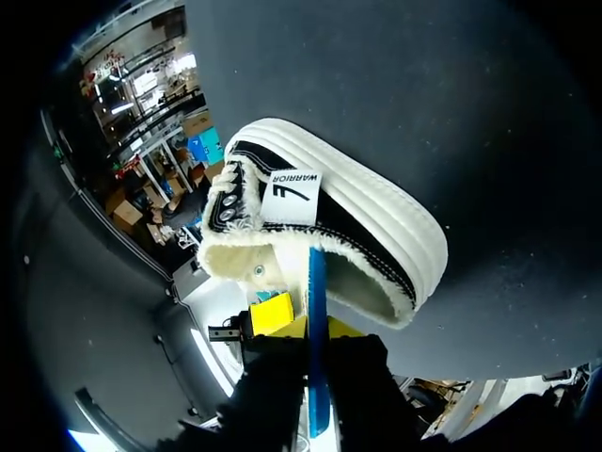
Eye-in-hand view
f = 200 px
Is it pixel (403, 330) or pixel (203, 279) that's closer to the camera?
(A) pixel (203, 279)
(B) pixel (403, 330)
B
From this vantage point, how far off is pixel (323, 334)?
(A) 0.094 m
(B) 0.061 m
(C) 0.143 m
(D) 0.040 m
A
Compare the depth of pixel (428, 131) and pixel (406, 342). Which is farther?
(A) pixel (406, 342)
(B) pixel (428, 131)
A
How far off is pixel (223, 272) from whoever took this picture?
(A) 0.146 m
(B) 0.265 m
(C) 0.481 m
A
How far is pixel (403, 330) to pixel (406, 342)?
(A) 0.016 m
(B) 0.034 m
B
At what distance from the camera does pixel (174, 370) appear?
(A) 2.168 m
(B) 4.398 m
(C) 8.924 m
A
